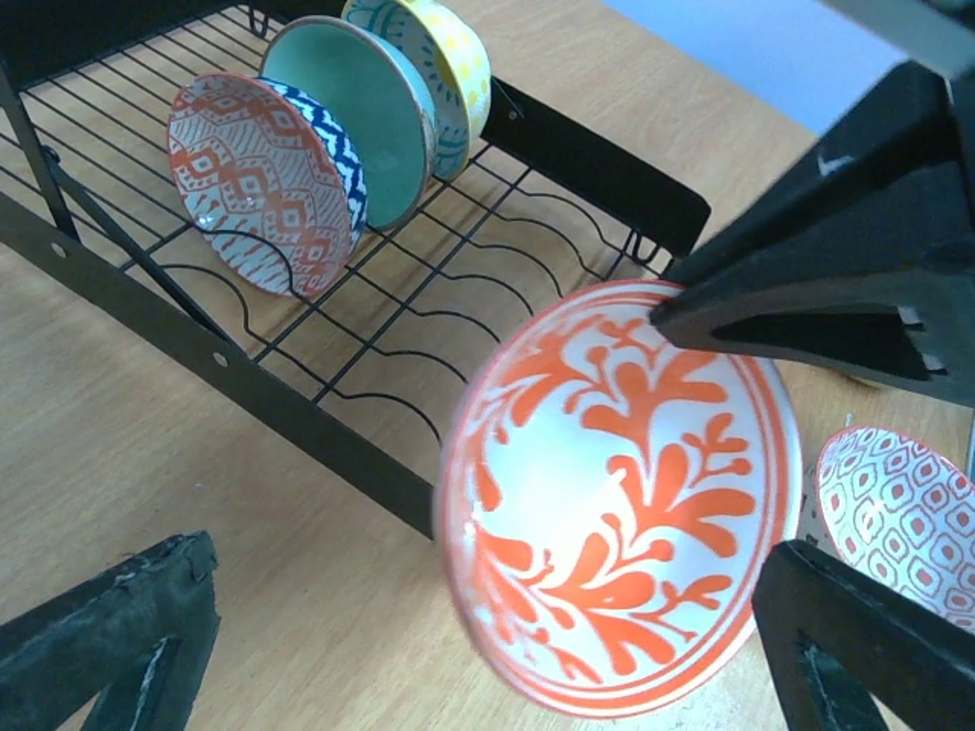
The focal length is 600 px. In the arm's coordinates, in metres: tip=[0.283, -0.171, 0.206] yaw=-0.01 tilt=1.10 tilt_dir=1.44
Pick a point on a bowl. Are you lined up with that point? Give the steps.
Bowl: at (620, 483)
Where the gripper would land, going straight down: (376, 706)
Offset right in the image ≈ 0.061 m
Offset up in the image ≈ 0.055 m
Image right, in the arm's axes = (cos(yaw), sin(yaw)) = (cos(-0.01), sin(-0.01)) = (1.000, -0.010)
Image up, in the arm's axes = (-sin(yaw), cos(yaw)) = (0.010, 1.000)
Move = offset right · image right + offset up · image up = 0.061 · (1.000, -0.010) + 0.055 · (0.010, 1.000) = (0.062, 0.054) m
Target = tip + move = (0.283, -0.171) + (0.062, 0.054) = (0.345, -0.117) m
Distance to move = √(0.062² + 0.054²) = 0.082 m
Lined up (within 0.02 m)? 0.082 ≥ 0.02, so no
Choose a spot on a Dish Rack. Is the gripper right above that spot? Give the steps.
Dish Rack: at (357, 373)
Where the gripper would land, going straight down: (376, 706)
Offset right in the image ≈ -0.032 m
Offset up in the image ≈ 0.161 m
Image right, in the arm's axes = (cos(yaw), sin(yaw)) = (cos(-0.01), sin(-0.01)) = (1.000, -0.010)
Image up, in the arm's axes = (-sin(yaw), cos(yaw)) = (0.010, 1.000)
Move = offset right · image right + offset up · image up = -0.032 · (1.000, -0.010) + 0.161 · (0.010, 1.000) = (-0.030, 0.161) m
Target = tip + move = (0.283, -0.171) + (-0.030, 0.161) = (0.253, -0.010) m
Distance to move = √((-0.030)² + 0.161²) = 0.164 m
Lined up (within 0.02 m)? 0.164 ≥ 0.02, so no
